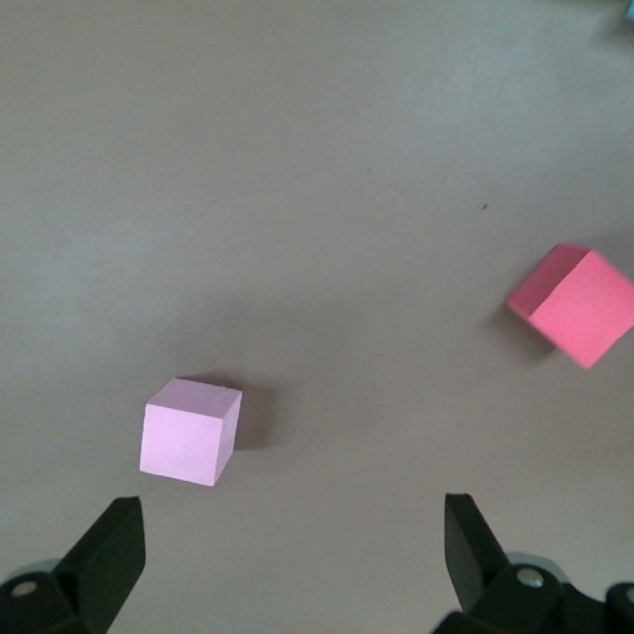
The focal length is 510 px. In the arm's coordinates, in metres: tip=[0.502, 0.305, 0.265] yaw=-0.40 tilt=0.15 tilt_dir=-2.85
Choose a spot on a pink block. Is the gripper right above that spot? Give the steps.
Pink block: pixel (576, 297)
Going straight down, the gripper lands at: (350, 322)
Gap right in the picture: about 0.158 m
Gap up in the picture: about 0.031 m
Picture right, in the arm's axes = (cos(yaw), sin(yaw)) = (cos(-0.40), sin(-0.40)) = (0.921, -0.389)
Picture up, in the arm's axes = (-sin(yaw), cos(yaw)) = (0.389, 0.921)
Move = gap right * picture right + gap up * picture up = 0.158 * (0.921, -0.389) + 0.031 * (0.389, 0.921) = (0.158, -0.033) m
New position = tip + move = (0.502, 0.305) + (0.158, -0.033) = (0.660, 0.272) m
Length of the move = sqrt(0.158^2 + (-0.033)^2) = 0.161 m
Lined up (within 0.02 m)? 0.161 >= 0.02, so no
